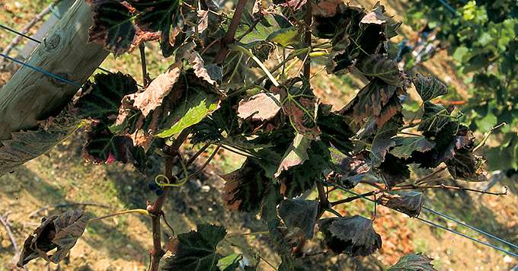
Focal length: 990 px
<question>checking depth order, point (342, 228) or point (178, 115) nearer the camera?
(A) point (178, 115)
(B) point (342, 228)</question>
<answer>(A)</answer>
<question>What's the distance between the withered leaf near (54, 237) and point (178, 115)?
(A) 0.12 meters
(B) 0.18 meters
(C) 0.07 meters
(D) 0.28 meters</question>
<answer>(D)</answer>
<question>What's the depth to the withered leaf near (54, 237)?
(A) 0.82 meters
(B) 0.51 meters
(C) 0.32 meters
(D) 1.31 meters</question>
<answer>(D)</answer>
<question>Estimate the camera's range to point (235, 199).
(A) 1.32 meters
(B) 0.66 meters</question>
<answer>(A)</answer>
<question>quick q: point (357, 33) under 2 meters from the cam?
(A) No
(B) Yes</question>
<answer>(B)</answer>
<question>Point (235, 199) is how far from point (357, 33)?
(A) 0.29 meters
(B) 0.18 meters</question>
<answer>(A)</answer>
